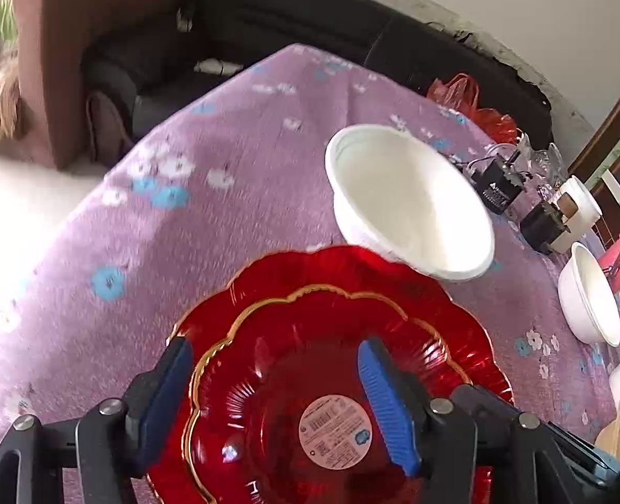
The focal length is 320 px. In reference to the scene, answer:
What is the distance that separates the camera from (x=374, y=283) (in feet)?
0.607

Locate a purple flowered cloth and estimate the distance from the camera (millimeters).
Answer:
(173,246), 180 millimeters

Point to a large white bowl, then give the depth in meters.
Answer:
(407, 199), 0.283 meters

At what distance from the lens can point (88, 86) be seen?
859 mm

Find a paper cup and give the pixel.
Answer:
[581, 204]

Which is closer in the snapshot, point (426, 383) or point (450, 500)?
point (450, 500)

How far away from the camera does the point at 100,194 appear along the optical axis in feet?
0.616

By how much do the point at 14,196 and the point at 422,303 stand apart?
1487mm

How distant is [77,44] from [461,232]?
1.242 meters

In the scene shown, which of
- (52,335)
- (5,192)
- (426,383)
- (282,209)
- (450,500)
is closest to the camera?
(450,500)

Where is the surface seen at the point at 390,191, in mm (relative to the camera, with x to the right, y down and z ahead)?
(73, -54, 279)

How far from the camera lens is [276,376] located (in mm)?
162

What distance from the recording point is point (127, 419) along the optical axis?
0.063 metres

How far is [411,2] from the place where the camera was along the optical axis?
3.674ft

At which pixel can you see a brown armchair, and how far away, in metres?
[76, 51], 0.721 metres

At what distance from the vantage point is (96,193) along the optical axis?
0.189m

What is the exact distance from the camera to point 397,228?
0.914 ft

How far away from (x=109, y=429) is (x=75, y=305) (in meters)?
0.115

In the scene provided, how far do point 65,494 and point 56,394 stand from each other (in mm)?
53

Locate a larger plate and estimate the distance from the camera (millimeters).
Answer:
(475, 324), 183 millimeters

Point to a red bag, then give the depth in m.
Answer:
[459,90], 0.912 m

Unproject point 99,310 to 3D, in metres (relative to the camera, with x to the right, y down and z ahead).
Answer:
(-0.113, 0.032, 0.143)
